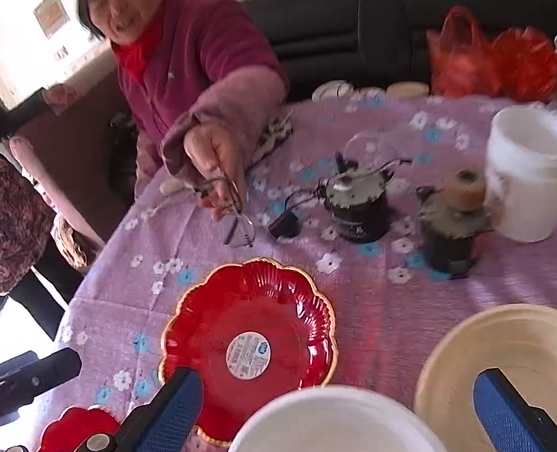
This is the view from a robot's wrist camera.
far object the surface at (259, 129) vs the surface at (516, 137):
the surface at (259, 129)
the surface at (406, 360) depth from viewpoint:
245 mm
the surface at (297, 154) depth value:
482 mm
